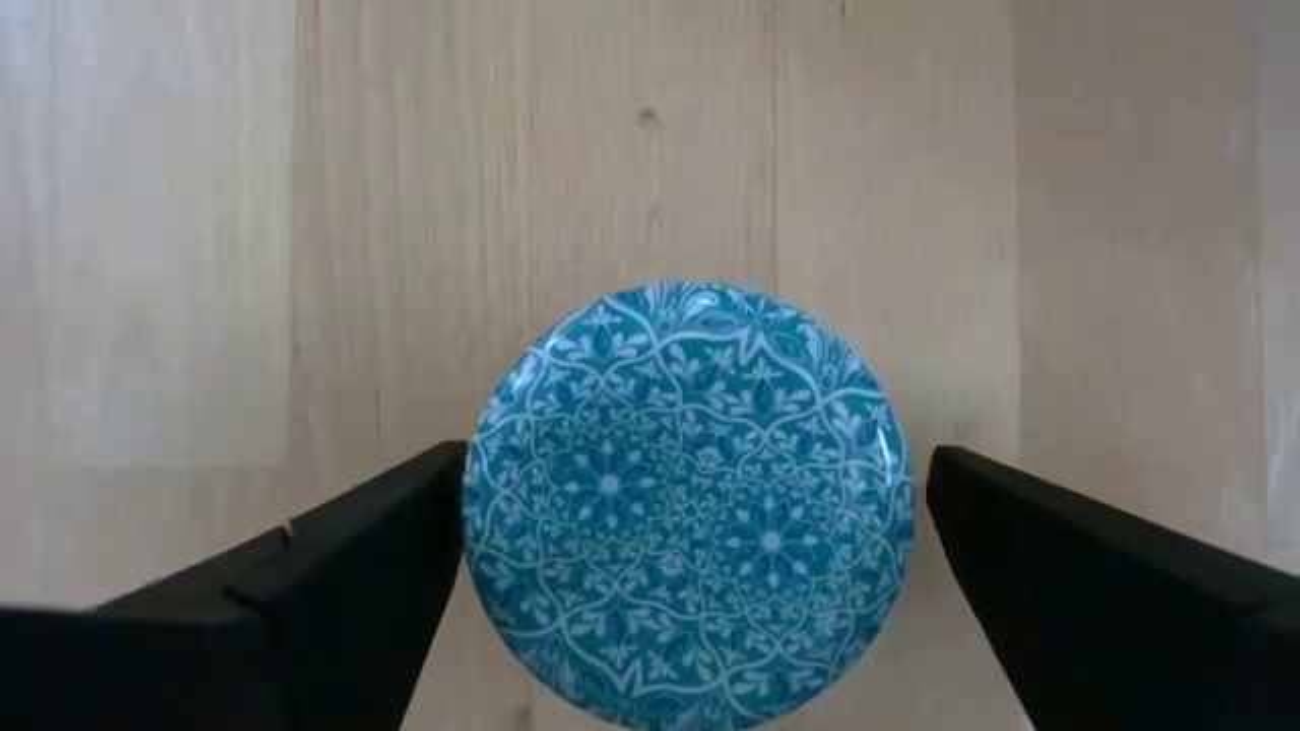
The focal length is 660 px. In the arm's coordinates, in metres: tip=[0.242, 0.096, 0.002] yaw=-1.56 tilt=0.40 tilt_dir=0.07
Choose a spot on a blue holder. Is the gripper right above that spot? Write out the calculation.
Blue holder: at (691, 504)
Going straight down, the gripper lands at: (711, 478)
Error right in the image ≈ -0.004 m
Error up in the image ≈ -0.001 m
Image right, in the arm's axes = (cos(yaw), sin(yaw)) = (cos(-1.56), sin(-1.56)) = (0.011, -1.000)
Image up, in the arm's axes = (-sin(yaw), cos(yaw)) = (1.000, 0.011)
Move = error right × image right + error up × image up = -0.004 × (0.011, -1.000) + (-0.001) × (1.000, 0.011) = (-0.001, 0.004) m
Target = tip + move = (0.242, 0.096) + (-0.001, 0.004) = (0.241, 0.100) m
Length of the move = √((-0.001)² + 0.004²) = 0.004 m
Lined up (within 0.02 m)? 0.004 < 0.02, so yes
